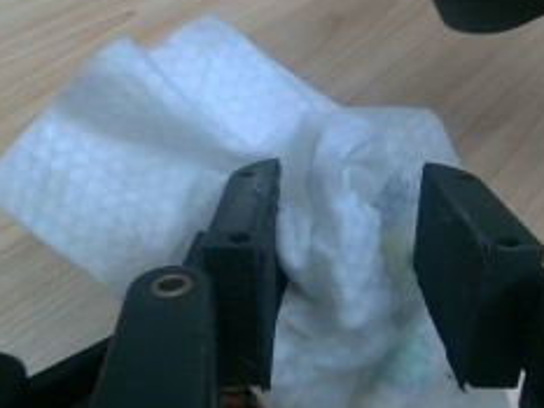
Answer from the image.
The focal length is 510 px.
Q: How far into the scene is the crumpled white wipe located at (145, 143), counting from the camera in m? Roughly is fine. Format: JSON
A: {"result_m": 0.09}
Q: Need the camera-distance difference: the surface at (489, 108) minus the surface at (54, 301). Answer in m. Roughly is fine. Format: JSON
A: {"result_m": 0.05}
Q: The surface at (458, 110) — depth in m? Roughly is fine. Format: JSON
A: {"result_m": 0.21}
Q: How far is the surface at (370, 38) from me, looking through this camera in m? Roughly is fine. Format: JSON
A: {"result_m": 0.23}
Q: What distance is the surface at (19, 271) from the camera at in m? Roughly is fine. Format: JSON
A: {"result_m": 0.17}
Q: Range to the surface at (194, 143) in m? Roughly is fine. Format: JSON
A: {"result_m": 0.09}
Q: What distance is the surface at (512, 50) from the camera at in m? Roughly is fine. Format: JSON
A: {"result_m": 0.23}
